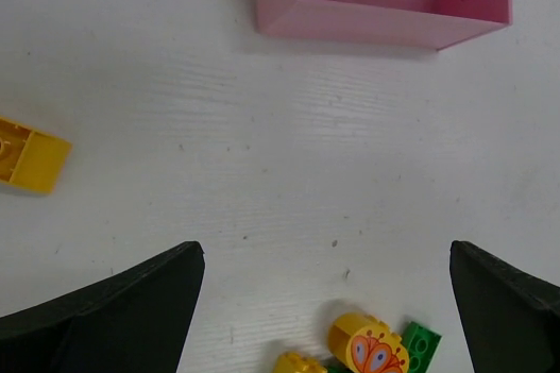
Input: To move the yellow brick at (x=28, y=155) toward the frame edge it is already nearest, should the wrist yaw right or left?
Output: Right
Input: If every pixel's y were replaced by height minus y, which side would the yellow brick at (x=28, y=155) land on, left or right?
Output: Left
